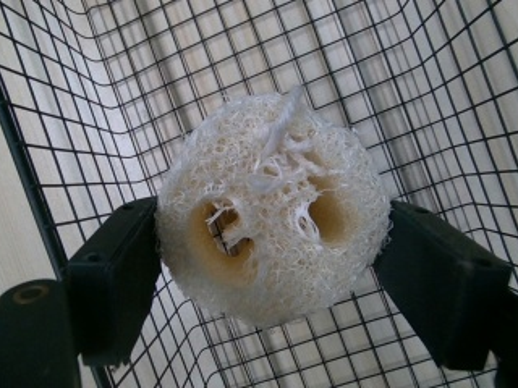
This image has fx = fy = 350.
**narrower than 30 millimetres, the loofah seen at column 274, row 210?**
No

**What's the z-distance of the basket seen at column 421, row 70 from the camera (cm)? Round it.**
Roughly 16 centimetres

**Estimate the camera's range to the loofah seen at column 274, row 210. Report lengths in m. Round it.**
Roughly 0.07 metres

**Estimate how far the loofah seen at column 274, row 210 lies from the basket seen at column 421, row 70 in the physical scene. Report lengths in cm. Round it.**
Roughly 13 centimetres

